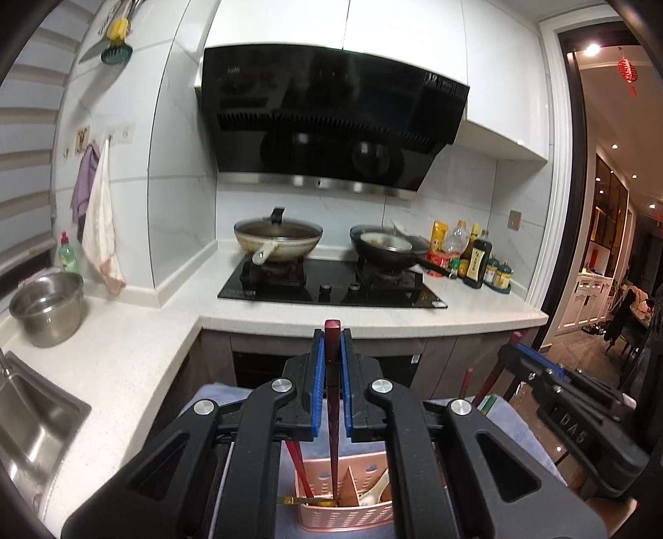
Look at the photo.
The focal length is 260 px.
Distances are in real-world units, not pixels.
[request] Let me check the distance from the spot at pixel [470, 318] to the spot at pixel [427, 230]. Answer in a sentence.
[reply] The segment joining the spot at pixel [470, 318] and the spot at pixel [427, 230] has a length of 60.4cm.
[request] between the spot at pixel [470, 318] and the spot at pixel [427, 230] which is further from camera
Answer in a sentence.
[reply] As for the spot at pixel [470, 318] and the spot at pixel [427, 230], the farther away is the spot at pixel [427, 230].
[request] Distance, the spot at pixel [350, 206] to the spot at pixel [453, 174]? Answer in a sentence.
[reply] From the spot at pixel [350, 206] to the spot at pixel [453, 174] it is 58.8cm.
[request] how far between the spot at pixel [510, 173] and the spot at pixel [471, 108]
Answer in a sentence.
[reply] The straight-line distance between the spot at pixel [510, 173] and the spot at pixel [471, 108] is 60.1cm.
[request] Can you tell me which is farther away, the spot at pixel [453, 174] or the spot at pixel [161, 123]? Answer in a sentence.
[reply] Of the spot at pixel [453, 174] and the spot at pixel [161, 123], the more distant from the viewpoint is the spot at pixel [453, 174].
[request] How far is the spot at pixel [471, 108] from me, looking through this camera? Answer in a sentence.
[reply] The spot at pixel [471, 108] sits 67.8cm from the camera.
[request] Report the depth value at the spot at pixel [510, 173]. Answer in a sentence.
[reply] Along the camera's viewing axis, the spot at pixel [510, 173] is 105.5cm out.
